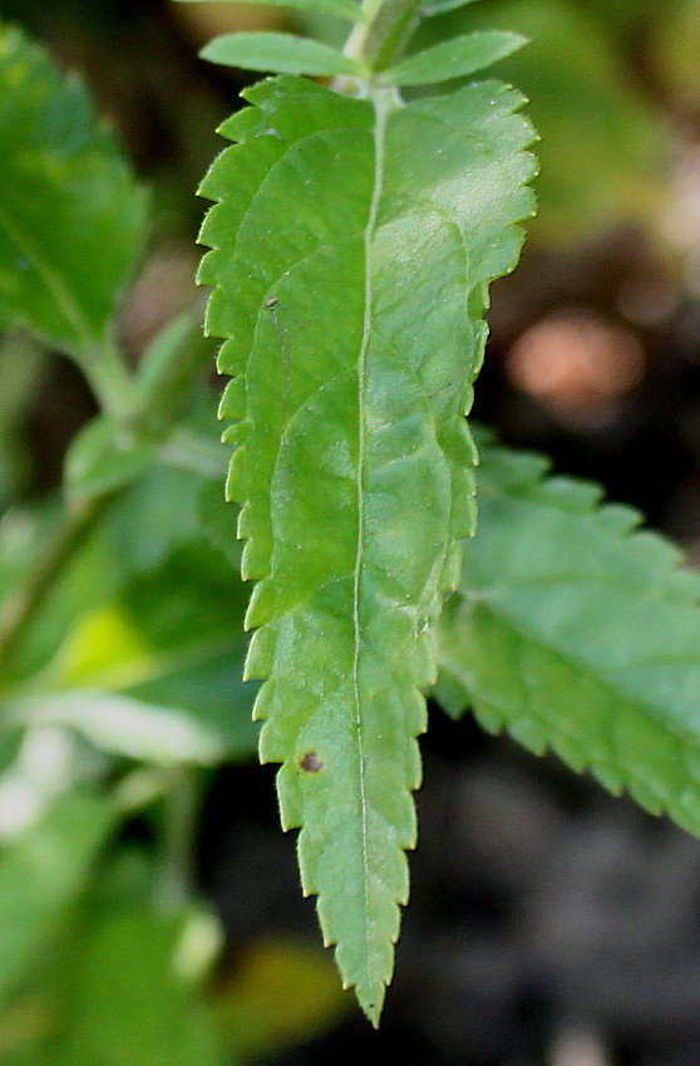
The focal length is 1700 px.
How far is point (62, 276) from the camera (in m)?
0.15
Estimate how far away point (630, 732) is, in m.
0.14
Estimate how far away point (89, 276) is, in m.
0.15
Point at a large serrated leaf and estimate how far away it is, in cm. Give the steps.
Position in the image: (358, 447)
Endpoints: (358, 997), (365, 101)
Size in pixels = √((365 - 358)² + (997 - 101)²) = 896 px
True size ≈ 5.8 cm
Distance = focal length · true size / size in pixels = 1700 · 5.8 / 896 = 11.0 cm
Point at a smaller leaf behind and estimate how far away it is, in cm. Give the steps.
Position in the image: (279, 54)
Endpoints: (203, 48), (361, 68)
Size in pixels = √((361 - 203)² + (68 - 48)²) = 159 px
True size ≈ 1.1 cm
Distance = focal length · true size / size in pixels = 1700 · 1.1 / 159 = 11.8 cm
